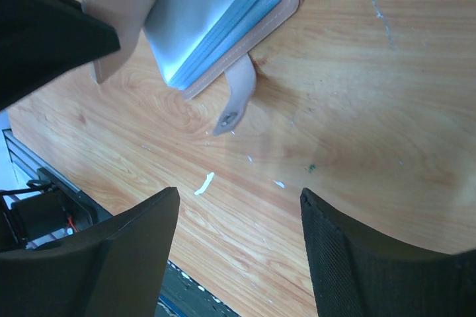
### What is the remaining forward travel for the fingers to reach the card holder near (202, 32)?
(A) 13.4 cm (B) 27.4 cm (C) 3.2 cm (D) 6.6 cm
D

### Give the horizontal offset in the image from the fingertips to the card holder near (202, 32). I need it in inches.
left: 0.7 in

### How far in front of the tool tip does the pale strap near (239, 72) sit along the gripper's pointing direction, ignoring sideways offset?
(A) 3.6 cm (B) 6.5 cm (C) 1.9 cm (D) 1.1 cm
B

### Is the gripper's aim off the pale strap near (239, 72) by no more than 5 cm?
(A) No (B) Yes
B

